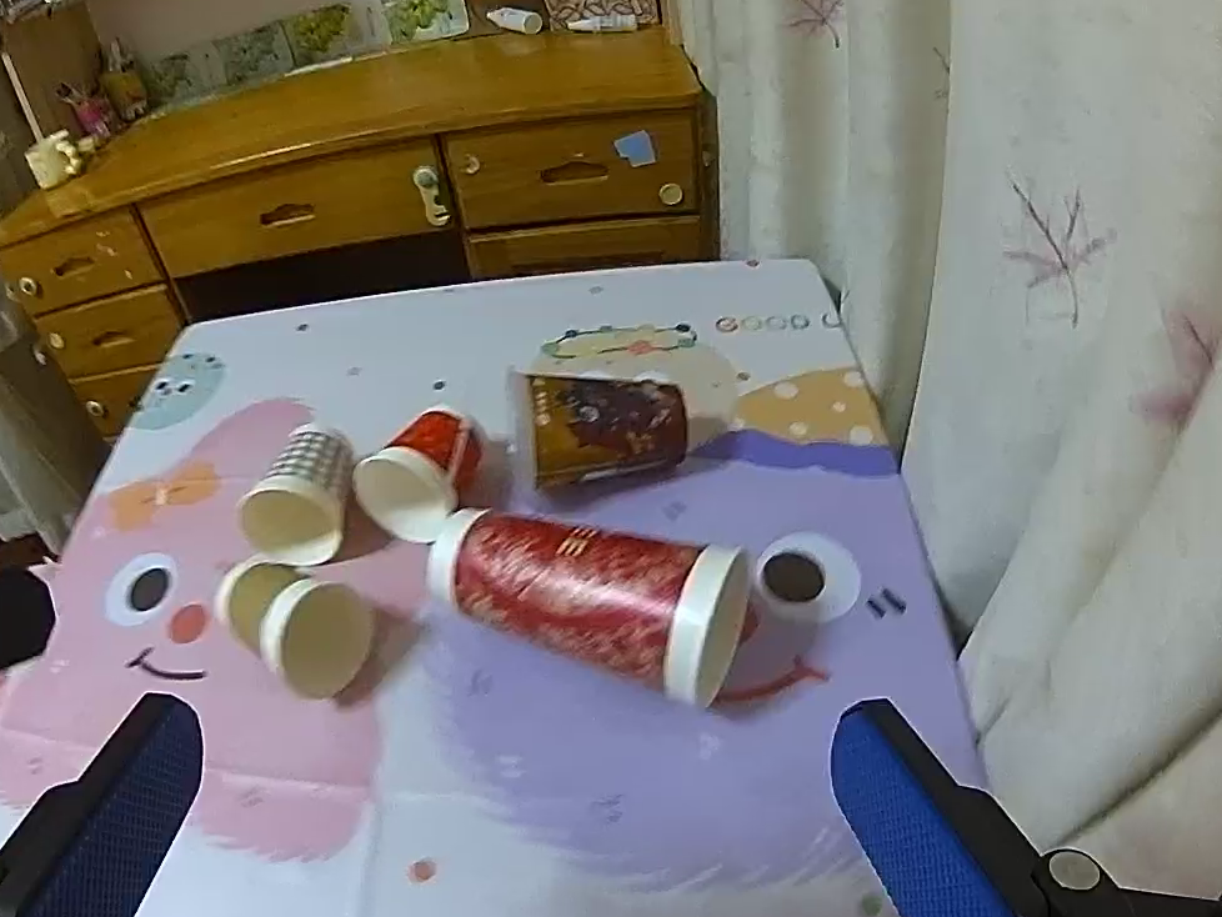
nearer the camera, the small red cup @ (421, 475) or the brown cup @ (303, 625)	the brown cup
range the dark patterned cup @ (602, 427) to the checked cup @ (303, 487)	213 mm
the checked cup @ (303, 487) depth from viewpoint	528 mm
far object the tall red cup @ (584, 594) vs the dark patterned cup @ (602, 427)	the dark patterned cup
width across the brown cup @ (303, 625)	64 mm
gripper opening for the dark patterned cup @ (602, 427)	74 mm
